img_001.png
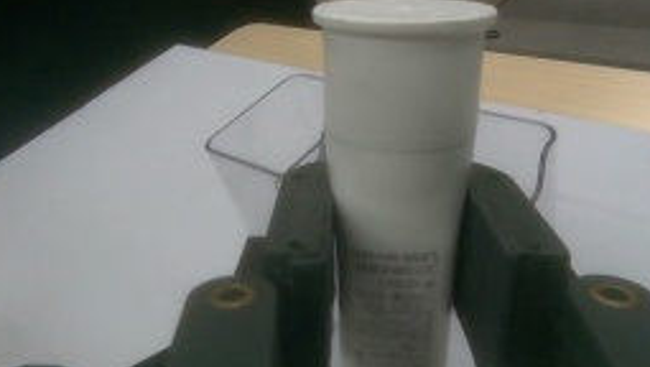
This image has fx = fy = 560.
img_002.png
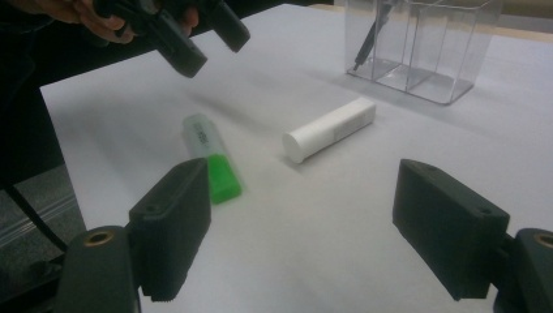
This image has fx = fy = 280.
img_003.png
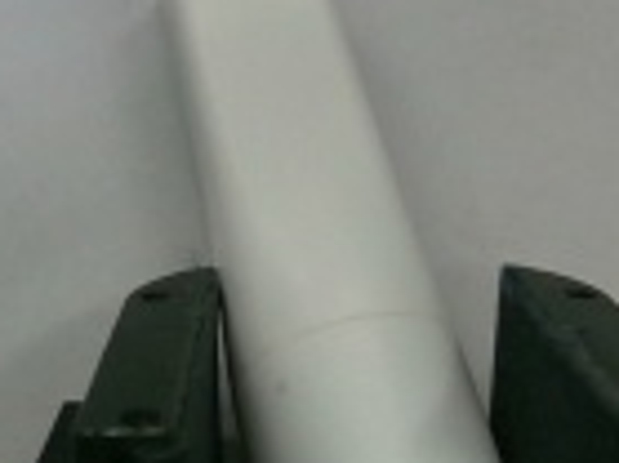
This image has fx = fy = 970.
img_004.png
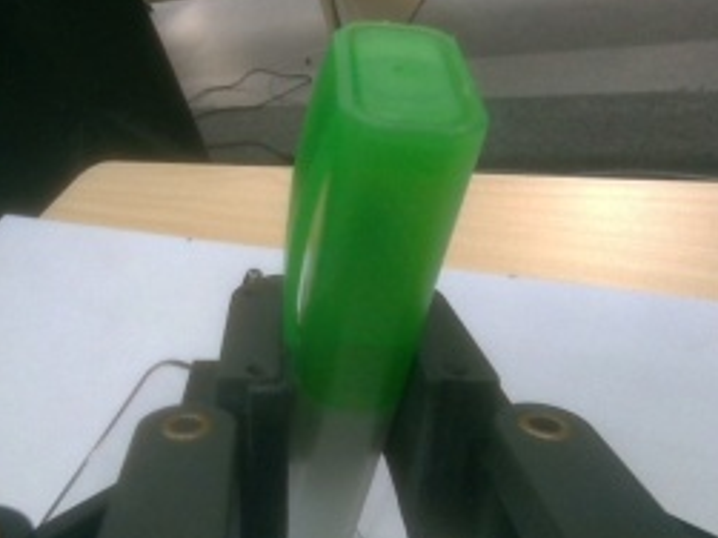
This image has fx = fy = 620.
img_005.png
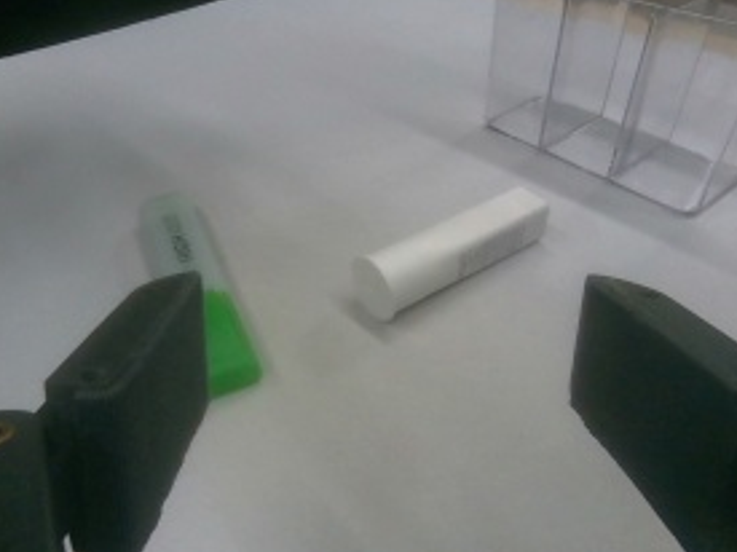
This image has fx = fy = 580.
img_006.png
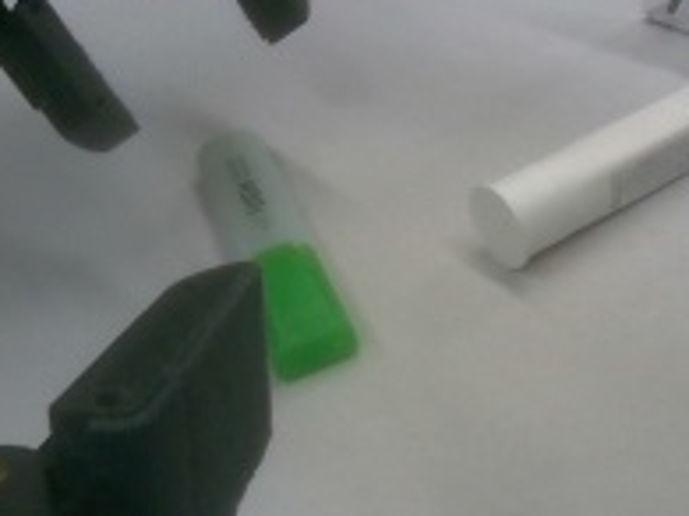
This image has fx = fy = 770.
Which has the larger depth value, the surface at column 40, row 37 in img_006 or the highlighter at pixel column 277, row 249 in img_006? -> The highlighter at pixel column 277, row 249 in img_006
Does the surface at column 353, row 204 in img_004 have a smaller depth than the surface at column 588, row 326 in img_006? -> Yes
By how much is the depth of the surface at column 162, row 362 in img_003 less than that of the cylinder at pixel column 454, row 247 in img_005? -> 15.4 centimeters
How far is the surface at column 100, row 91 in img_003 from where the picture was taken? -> 13.6 centimeters
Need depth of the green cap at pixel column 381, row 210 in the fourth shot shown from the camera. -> 6.8 centimeters
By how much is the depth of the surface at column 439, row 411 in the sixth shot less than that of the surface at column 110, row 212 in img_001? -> 19.5 centimeters
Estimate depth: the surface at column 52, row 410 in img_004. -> 31.1 centimeters
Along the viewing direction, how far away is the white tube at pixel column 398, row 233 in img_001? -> 8.1 centimeters
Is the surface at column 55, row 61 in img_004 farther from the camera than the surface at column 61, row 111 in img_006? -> Yes
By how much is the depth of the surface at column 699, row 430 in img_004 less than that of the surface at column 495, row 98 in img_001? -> 18.3 centimeters
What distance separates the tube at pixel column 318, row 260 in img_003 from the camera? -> 8.7 centimeters
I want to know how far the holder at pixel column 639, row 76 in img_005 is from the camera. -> 25.9 centimeters
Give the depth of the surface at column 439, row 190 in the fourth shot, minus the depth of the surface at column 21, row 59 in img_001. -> -85.2 centimeters
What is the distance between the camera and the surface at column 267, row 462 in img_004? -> 7.8 centimeters
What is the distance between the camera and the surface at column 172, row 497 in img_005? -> 17.6 centimeters
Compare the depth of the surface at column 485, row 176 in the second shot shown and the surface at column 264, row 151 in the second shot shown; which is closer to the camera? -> The surface at column 485, row 176 in the second shot shown
